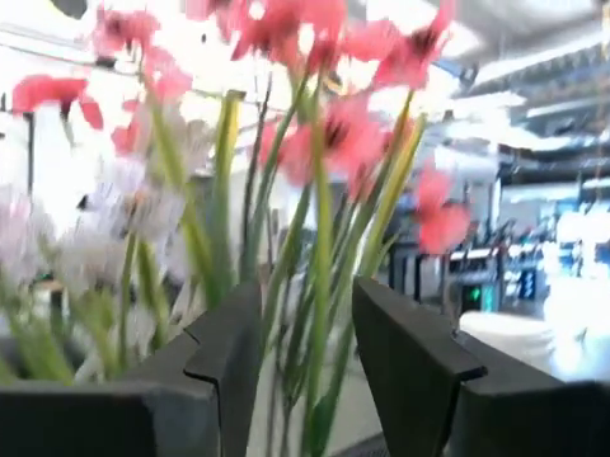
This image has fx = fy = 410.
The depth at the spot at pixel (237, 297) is 0.09 m.
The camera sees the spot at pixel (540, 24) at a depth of 3.64 m.
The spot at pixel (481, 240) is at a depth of 5.01 m.
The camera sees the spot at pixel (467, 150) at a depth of 5.05 m.
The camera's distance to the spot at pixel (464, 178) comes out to 5.05 m.
